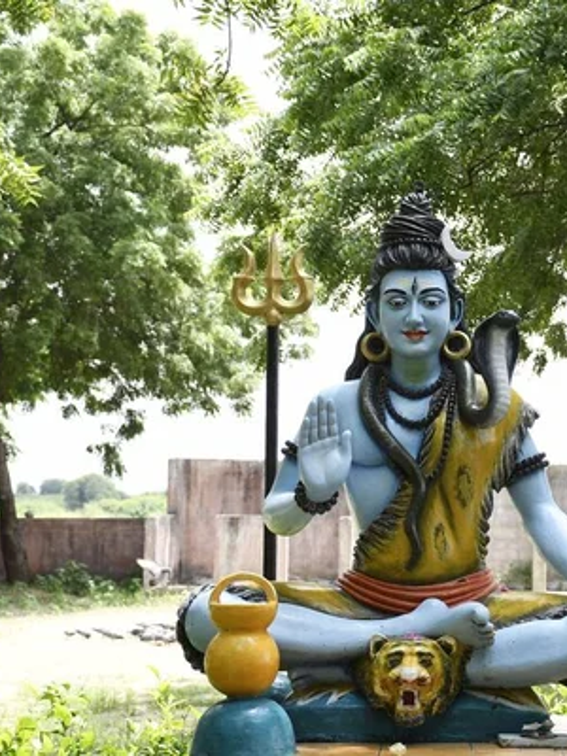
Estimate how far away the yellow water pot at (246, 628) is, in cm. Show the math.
Edges: (242, 572), (241, 697)
Actual size ≈ 32.2 cm
Apparent size = sqrt((242 - 241)^2 + (697 - 572)^2) = 125 px
Focal length ≈ 1380 px
Distance from the camera = focal length * actual size / apparent size = 1380 * 32.2 / 125 = 355.5 cm
